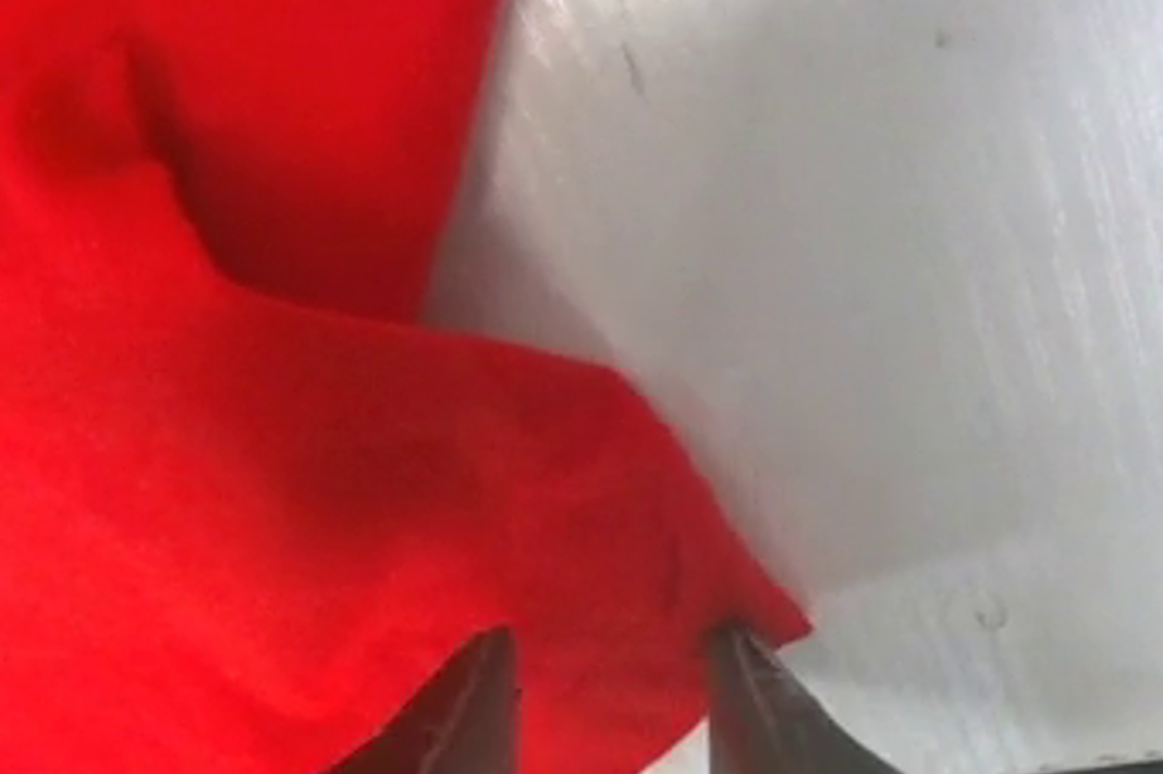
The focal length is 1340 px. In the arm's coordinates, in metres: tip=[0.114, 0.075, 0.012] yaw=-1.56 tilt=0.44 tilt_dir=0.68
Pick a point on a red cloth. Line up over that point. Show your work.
Red cloth: at (8, 18)
Going straight down, the gripper lands at: (610, 655)
Gap right in the picture: about -0.062 m
Gap up in the picture: about 0.067 m
Picture right, in the arm's axes = (cos(yaw), sin(yaw)) = (cos(-1.56), sin(-1.56)) = (0.011, -1.000)
Picture up, in the arm's axes = (-sin(yaw), cos(yaw)) = (1.000, 0.011)
Move = gap right * picture right + gap up * picture up = -0.062 * (0.011, -1.000) + 0.067 * (1.000, 0.011) = (0.066, 0.063) m
New position = tip + move = (0.114, 0.075) + (0.066, 0.063) = (0.180, 0.138) m
Distance to move = sqrt(0.066^2 + 0.063^2) = 0.091 m
Lined up to begin with (within 0.02 m)? 0.091 >= 0.02, so no
